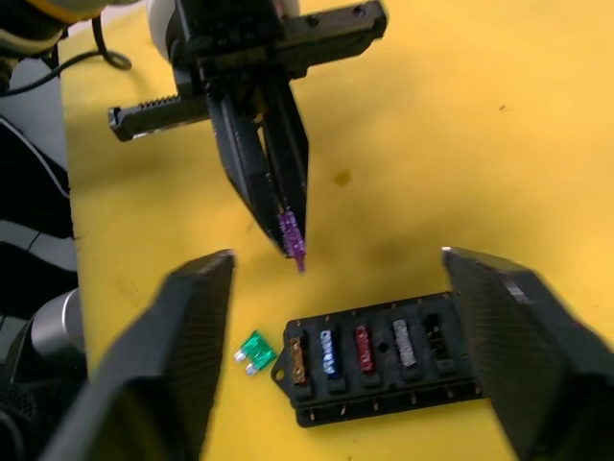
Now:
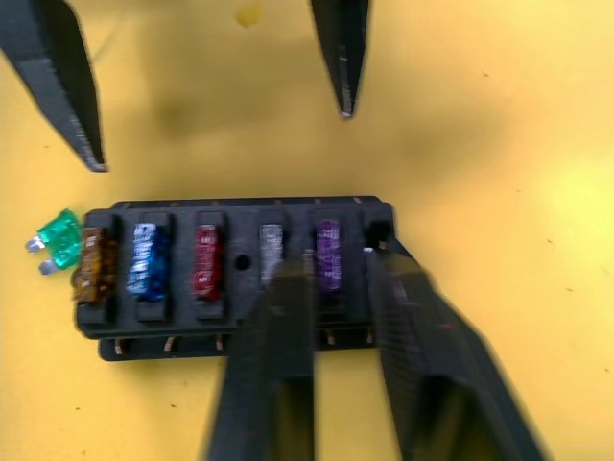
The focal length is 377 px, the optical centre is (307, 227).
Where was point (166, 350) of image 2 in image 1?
[342, 414]
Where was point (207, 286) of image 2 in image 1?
[369, 363]
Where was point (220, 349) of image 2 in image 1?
[376, 409]
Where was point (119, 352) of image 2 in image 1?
[313, 419]
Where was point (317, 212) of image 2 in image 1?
[423, 308]
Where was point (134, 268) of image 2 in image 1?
[325, 358]
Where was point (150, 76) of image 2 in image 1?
hidden
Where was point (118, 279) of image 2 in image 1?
[310, 368]
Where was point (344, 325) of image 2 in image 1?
[458, 379]
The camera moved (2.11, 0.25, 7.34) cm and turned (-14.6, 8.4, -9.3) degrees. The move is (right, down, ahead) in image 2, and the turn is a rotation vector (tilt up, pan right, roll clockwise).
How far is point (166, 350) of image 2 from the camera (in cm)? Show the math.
In image 1: (342, 414)
Lens distortion: small
Corrected for the turn = (342, 414) rotated by (14.6, -8.4, 9.3) degrees = (265, 305)
Shift in x = 265 - 166 = 99 px
Pixels from centre = 265 - 307 = -42 px
Depth = (focal length * move right - pixels from centre * move ahead) / shift = (377 * 2.11 - (-42) * 7.34) / 99 = (795.47 - (-308.28)) / 99 = 1103.75 / 99 = 11.1 cm
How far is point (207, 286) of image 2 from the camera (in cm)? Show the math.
In image 1: (369, 363)
Lens distortion: small
Corrected for the turn = (369, 363) rotated by (14.6, -8.4, 9.3) degrees = (298, 264)
Shift in x = 298 - 207 = 91 px
Pixels from centre = 298 - 307 = -9 px
Depth = (focal length * move right - pixels from centre * move ahead) / shift = (377 * 2.11 - (-9) * 7.34) / 91 = (795.47 - (-66.06)) / 91 = 861.53 / 91 = 9.5 cm
